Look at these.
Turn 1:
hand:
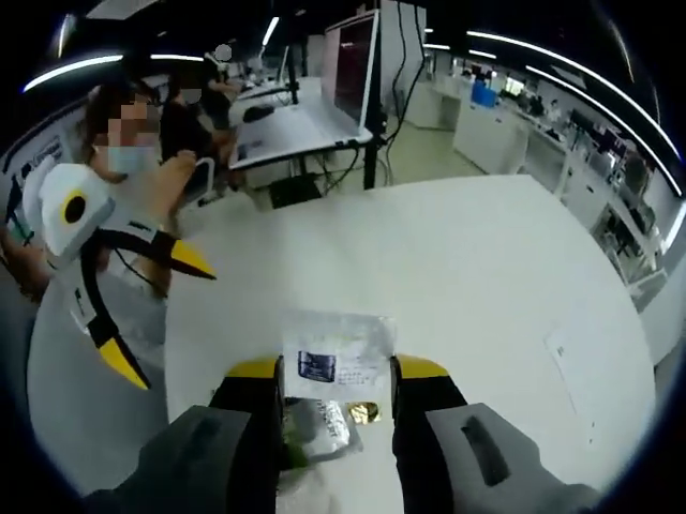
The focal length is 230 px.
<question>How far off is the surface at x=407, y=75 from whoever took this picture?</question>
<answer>Approx. 270.6 centimetres</answer>
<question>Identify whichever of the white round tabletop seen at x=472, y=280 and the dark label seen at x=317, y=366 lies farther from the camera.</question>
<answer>The white round tabletop</answer>
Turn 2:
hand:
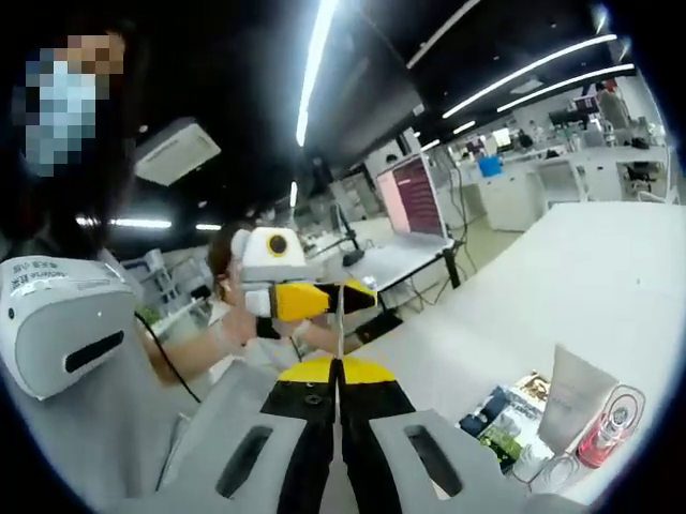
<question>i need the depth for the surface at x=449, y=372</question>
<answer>Approx. 32.0 centimetres</answer>
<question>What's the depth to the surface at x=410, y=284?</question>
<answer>Approx. 206.3 centimetres</answer>
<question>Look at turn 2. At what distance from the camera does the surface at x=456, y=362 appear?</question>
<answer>Approx. 33.3 centimetres</answer>
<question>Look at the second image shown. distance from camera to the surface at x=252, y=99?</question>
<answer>Approx. 192.0 centimetres</answer>
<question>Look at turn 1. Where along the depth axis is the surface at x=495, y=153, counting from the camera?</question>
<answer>Approx. 176.1 centimetres</answer>
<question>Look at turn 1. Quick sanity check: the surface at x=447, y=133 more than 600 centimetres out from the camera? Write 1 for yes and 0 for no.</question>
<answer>0</answer>
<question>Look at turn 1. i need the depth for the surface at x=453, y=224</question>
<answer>Approx. 41.3 centimetres</answer>
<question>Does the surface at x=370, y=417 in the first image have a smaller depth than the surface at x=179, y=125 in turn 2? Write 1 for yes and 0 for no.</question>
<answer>1</answer>
